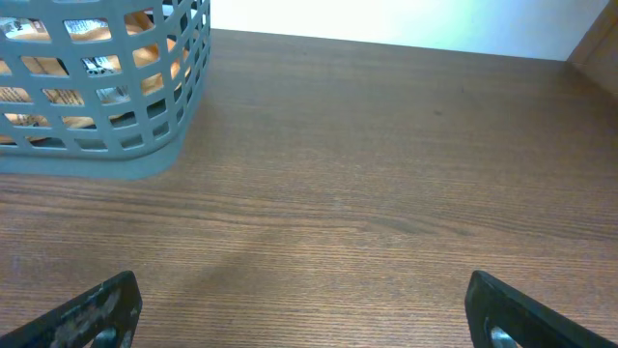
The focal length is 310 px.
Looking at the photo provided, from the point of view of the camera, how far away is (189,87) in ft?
1.03

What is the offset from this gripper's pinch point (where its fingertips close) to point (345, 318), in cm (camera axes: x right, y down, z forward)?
(2.8, 6.8, 12.5)

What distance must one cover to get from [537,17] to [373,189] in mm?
520

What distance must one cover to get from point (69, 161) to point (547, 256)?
0.43 meters

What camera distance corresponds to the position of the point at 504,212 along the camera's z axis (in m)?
0.31

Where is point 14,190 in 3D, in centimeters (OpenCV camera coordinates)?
(-25.2, 1.6, 26.9)

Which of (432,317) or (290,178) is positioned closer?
(432,317)

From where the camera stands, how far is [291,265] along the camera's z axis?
245 millimetres

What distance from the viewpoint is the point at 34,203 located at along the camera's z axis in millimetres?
262

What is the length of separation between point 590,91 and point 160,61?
0.66 metres

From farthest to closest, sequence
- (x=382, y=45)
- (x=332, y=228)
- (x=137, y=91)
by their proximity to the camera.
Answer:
(x=382, y=45), (x=332, y=228), (x=137, y=91)

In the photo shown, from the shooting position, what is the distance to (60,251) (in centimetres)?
23.4

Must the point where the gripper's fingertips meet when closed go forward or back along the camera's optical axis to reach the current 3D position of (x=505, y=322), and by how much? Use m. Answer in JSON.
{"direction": "back", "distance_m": 0.019}

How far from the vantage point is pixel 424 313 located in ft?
0.75

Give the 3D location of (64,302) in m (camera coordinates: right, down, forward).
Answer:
(-0.163, 0.087, 0.209)

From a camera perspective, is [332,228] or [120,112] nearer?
[120,112]

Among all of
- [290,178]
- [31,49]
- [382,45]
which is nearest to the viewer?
[31,49]

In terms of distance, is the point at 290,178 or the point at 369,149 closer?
the point at 290,178

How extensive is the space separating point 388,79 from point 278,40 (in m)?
0.21

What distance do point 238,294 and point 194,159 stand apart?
151 millimetres

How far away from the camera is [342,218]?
282 millimetres

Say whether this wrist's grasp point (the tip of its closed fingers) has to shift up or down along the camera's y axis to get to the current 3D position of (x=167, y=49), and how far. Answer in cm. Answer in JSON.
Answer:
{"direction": "up", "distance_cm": 12.5}

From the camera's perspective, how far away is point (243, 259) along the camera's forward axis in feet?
0.80

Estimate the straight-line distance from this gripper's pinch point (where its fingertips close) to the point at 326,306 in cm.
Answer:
14.5

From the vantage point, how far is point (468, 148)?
1.236 ft

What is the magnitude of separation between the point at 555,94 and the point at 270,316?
56.7 centimetres

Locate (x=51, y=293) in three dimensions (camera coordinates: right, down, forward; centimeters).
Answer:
(-17.4, 8.3, 21.3)
